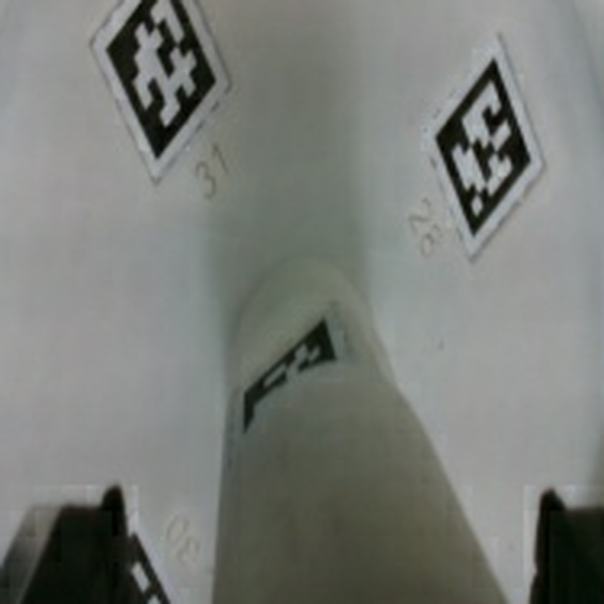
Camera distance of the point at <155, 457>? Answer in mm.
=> The point at <155, 457> sits about 146 mm away.
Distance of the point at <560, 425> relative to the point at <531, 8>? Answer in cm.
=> Around 7.1 cm.
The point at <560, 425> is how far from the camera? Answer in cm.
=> That's 15.7 cm.
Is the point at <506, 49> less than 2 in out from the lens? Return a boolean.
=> false
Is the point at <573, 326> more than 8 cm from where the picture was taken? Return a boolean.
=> true
